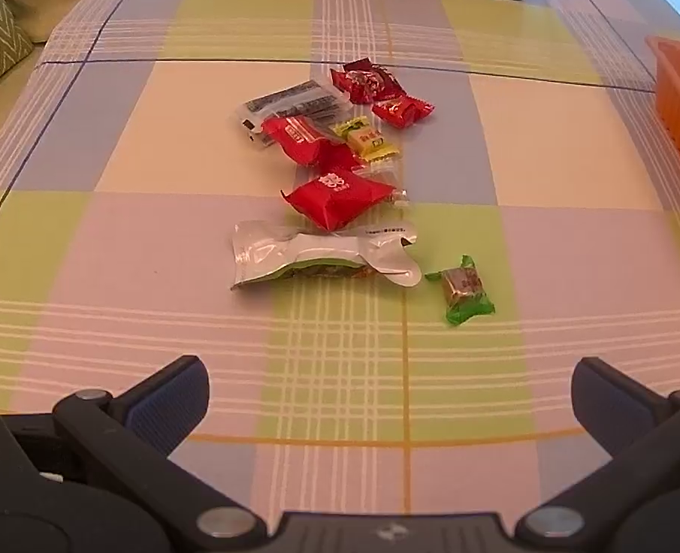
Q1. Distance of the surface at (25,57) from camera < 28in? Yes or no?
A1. no

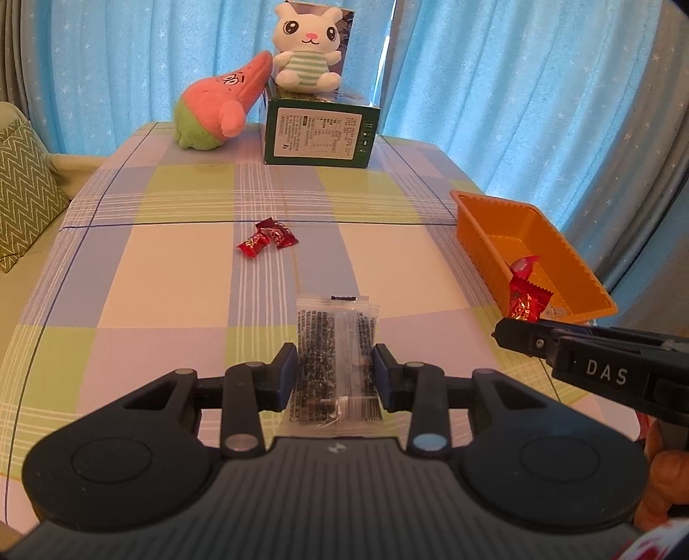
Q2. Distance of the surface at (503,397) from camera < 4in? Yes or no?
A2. yes

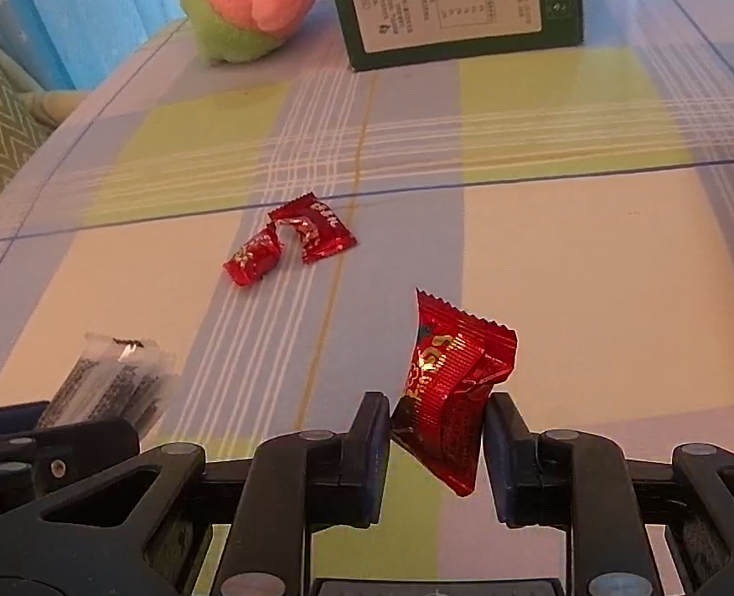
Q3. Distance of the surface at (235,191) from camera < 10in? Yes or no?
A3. no

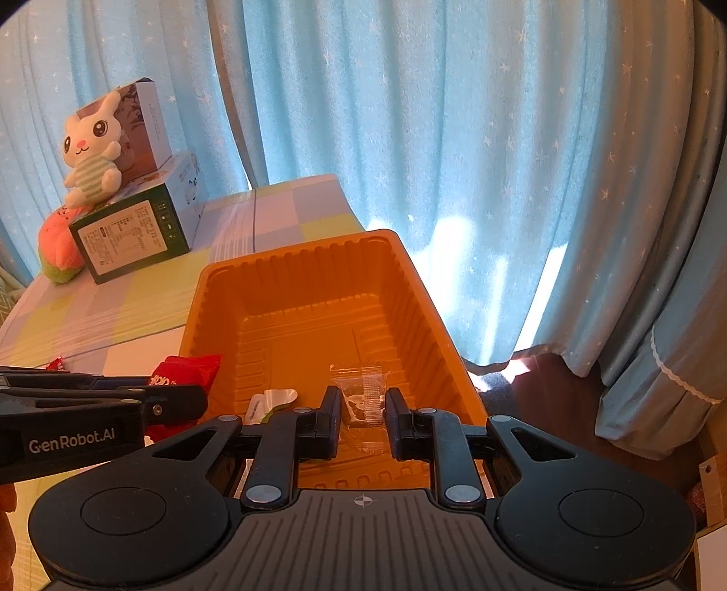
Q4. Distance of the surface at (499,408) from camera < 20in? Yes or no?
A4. no

